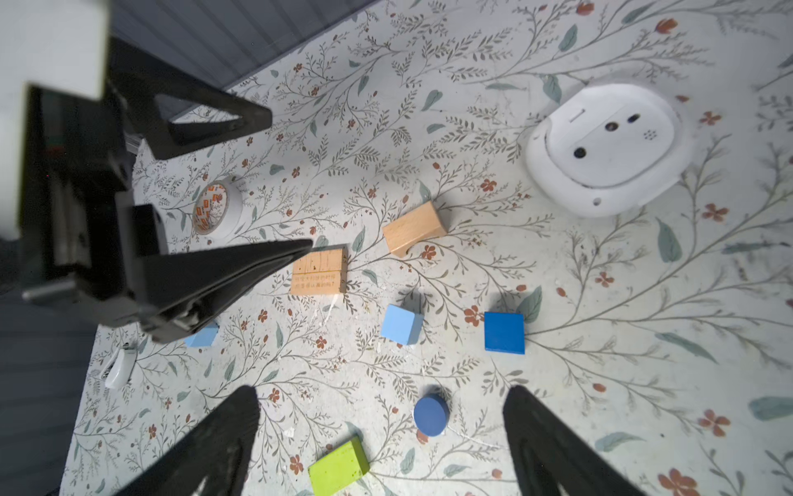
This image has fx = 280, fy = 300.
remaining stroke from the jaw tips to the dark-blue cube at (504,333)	10.8 cm
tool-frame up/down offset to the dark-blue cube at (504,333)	Down 7.7 cm
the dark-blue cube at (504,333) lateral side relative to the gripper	Right
